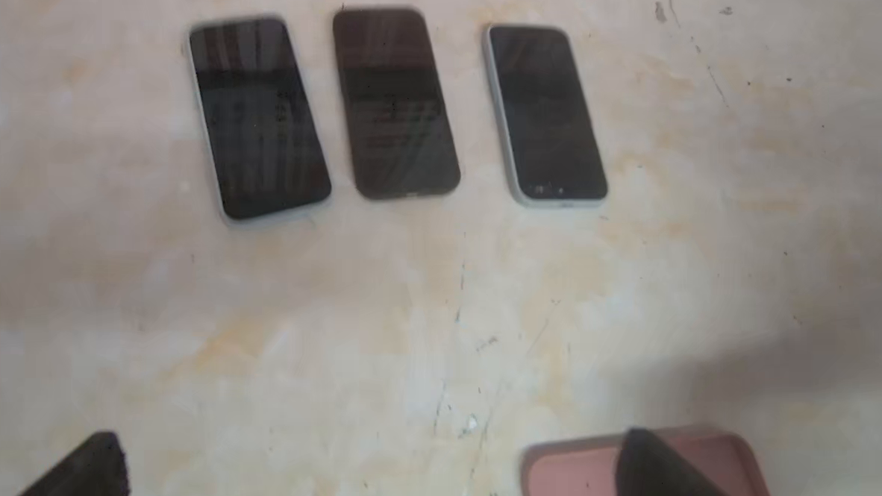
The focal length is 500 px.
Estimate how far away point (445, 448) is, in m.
0.286
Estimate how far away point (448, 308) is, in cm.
31.9
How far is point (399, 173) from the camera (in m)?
0.344
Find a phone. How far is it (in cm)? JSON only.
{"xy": [401, 136], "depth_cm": 35.5}
